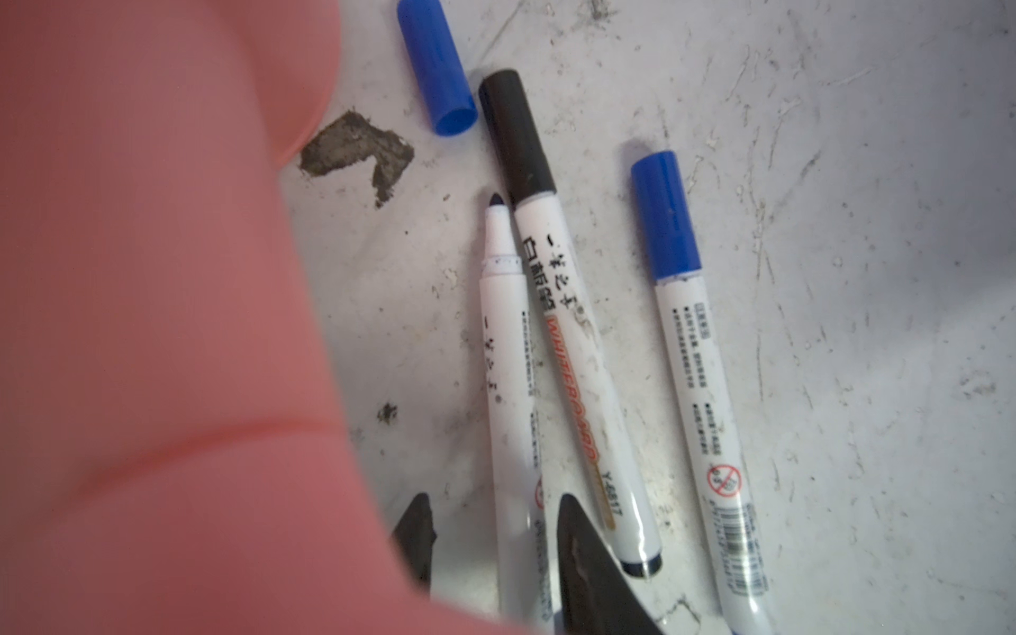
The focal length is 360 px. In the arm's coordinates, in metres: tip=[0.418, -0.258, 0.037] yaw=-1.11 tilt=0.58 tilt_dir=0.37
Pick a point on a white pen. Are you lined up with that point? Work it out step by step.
White pen: at (524, 576)
Where the gripper would land: (494, 508)
Offset right in the picture: about 0.009 m
Offset up in the picture: about -0.017 m
Picture right, in the arm's axes = (cos(yaw), sin(yaw)) = (cos(-1.11), sin(-1.11)) = (0.445, -0.896)
Picture up, in the arm's axes = (-sin(yaw), cos(yaw)) = (0.896, 0.445)
Move = offset right * picture right + offset up * picture up = 0.009 * (0.445, -0.896) + (-0.017) * (0.896, 0.445) = (-0.011, -0.016) m
Target = tip + move = (0.418, -0.258) + (-0.011, -0.016) = (0.407, -0.274) m
Length of the move = sqrt((-0.011)^2 + (-0.016)^2) = 0.019 m
Lined up (within 0.02 m)? 0.019 < 0.02, so yes
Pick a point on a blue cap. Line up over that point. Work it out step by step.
Blue cap: at (442, 82)
Where the gripper would land: (494, 508)
Offset right in the picture: about -0.014 m
Offset up in the picture: about 0.111 m
Picture right, in the arm's axes = (cos(yaw), sin(yaw)) = (cos(-1.11), sin(-1.11)) = (0.445, -0.896)
Picture up, in the arm's axes = (-sin(yaw), cos(yaw)) = (0.896, 0.445)
Move = offset right * picture right + offset up * picture up = -0.014 * (0.445, -0.896) + 0.111 * (0.896, 0.445) = (0.093, 0.062) m
Target = tip + move = (0.418, -0.258) + (0.093, 0.062) = (0.511, -0.196) m
Length of the move = sqrt(0.093^2 + 0.062^2) = 0.112 m
Lined up already (within 0.02 m)? 0.112 >= 0.02, so no
